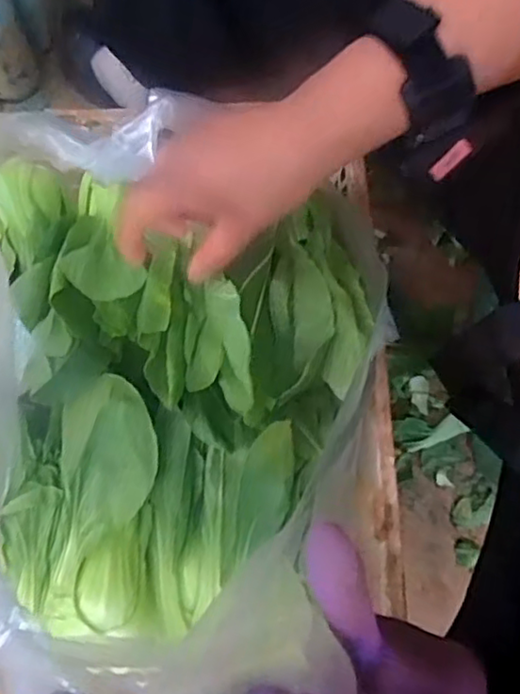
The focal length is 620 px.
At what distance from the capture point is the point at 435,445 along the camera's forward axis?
68.8 cm

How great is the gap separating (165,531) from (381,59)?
0.328m

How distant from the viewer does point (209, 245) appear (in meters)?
0.357

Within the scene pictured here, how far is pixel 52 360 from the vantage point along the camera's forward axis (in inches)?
15.44

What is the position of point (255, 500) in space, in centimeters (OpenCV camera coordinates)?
(-0.6, 9.8, 42.3)

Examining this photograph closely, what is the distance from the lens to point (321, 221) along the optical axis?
1.437 ft

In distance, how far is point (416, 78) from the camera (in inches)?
11.82

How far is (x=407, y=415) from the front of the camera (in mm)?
693

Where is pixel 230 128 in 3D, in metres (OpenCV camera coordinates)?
(-0.017, -0.116, 0.316)

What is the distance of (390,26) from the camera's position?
30.1 cm

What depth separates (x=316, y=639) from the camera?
8.49 inches

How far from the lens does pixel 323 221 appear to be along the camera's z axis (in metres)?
0.438

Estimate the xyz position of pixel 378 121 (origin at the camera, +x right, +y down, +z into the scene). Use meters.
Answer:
(0.058, -0.116, 0.310)
